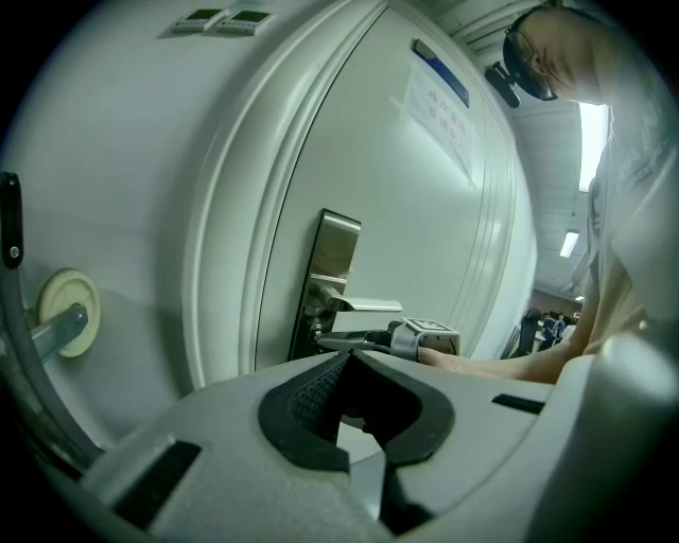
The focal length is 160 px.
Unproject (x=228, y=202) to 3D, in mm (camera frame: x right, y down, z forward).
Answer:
(-142, -87, 166)

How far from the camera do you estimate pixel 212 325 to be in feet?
0.619

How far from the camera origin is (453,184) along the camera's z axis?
0.352m

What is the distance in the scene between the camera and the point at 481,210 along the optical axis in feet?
1.449

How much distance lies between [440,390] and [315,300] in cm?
22.4

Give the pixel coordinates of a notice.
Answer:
(440, 111)

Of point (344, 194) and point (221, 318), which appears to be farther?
point (344, 194)

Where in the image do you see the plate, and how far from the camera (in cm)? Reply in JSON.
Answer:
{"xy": [327, 279], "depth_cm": 25.8}

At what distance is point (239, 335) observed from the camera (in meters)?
0.221

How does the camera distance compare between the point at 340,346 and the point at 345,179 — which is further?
the point at 345,179

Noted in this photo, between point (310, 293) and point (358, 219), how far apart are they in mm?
148

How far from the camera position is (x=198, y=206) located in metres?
0.145

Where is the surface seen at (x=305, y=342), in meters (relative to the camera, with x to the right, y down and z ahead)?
(-0.067, 0.126, 0.268)

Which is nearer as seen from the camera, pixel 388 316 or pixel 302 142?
pixel 302 142

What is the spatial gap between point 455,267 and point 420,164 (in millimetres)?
313

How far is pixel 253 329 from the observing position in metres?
0.233

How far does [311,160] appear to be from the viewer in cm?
21.3

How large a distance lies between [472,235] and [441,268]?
0.201 metres

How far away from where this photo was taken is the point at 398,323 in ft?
0.667

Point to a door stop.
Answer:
(67, 309)
